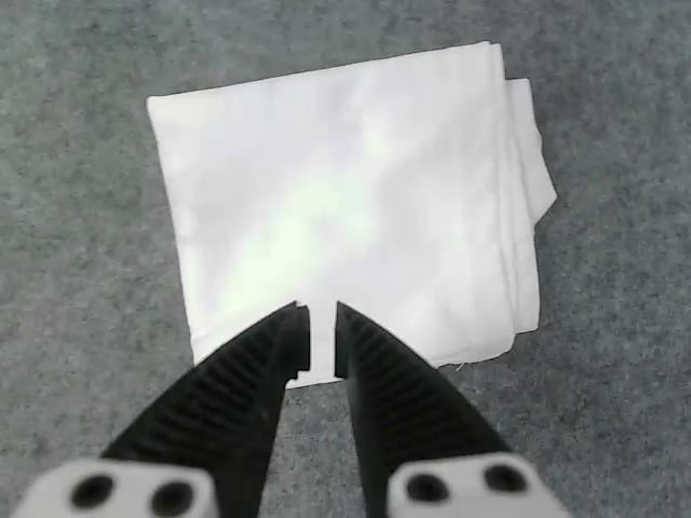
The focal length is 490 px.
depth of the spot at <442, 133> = 23.0 centimeters
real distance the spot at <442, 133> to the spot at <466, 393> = 13.0 centimeters
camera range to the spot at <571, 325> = 24.7 centimeters
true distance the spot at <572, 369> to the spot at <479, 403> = 5.0 centimeters
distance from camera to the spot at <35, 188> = 23.7 centimeters
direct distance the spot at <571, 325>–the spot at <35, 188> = 27.2 centimeters
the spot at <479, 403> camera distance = 24.9 centimeters
